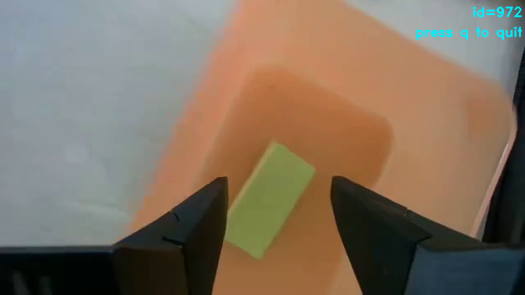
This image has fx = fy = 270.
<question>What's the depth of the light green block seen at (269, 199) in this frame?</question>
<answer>14.8 centimeters</answer>
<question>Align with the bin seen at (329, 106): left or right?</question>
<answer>right</answer>
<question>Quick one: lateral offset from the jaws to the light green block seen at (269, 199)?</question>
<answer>left: 0.6 centimeters</answer>
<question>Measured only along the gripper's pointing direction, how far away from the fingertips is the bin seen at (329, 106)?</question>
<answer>8.1 centimeters</answer>
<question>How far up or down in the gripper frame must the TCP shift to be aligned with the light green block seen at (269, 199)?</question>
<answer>down: 2.4 centimeters</answer>
